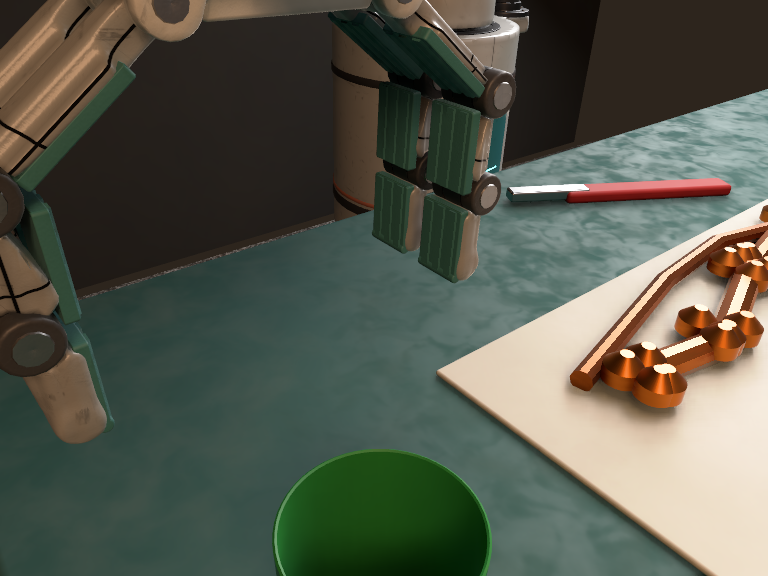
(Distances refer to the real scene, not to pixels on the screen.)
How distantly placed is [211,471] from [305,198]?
211.2cm

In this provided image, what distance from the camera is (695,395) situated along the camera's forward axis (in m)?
0.467

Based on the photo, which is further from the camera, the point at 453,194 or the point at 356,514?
the point at 356,514

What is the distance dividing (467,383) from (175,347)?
0.230 metres

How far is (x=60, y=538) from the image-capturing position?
354mm

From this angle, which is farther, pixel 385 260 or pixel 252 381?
pixel 385 260

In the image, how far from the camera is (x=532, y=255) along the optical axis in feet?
2.150

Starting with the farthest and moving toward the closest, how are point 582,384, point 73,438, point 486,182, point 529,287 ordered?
point 529,287
point 582,384
point 486,182
point 73,438

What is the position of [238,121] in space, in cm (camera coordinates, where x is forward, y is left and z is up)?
(213.7, 48.5, 55.5)

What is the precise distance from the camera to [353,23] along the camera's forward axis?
0.197 metres

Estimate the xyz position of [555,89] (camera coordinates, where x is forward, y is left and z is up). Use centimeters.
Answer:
(314.7, -84.2, 97.5)

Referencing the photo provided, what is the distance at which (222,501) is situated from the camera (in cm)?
37.9

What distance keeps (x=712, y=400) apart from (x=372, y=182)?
2.117ft

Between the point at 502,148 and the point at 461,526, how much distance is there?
84.5 cm

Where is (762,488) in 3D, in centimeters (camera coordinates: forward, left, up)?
(39.3, -23.2, -12.3)

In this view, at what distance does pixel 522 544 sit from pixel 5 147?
0.328 metres

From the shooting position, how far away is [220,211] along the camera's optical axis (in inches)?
88.15

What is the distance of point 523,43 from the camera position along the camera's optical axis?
9.384 ft

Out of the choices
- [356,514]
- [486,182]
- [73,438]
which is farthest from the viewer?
[356,514]

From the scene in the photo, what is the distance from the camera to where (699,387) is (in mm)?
475

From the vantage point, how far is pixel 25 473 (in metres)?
0.393

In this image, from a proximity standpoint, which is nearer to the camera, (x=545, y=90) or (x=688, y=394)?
(x=688, y=394)

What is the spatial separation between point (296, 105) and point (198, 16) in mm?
2216
